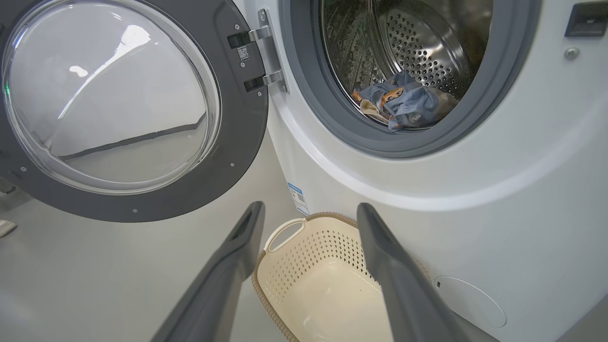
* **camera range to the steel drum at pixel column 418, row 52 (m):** 0.526
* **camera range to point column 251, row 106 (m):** 0.432
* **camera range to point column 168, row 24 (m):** 0.330
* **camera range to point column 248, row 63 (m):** 0.401
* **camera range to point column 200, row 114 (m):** 0.390
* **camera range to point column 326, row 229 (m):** 0.509
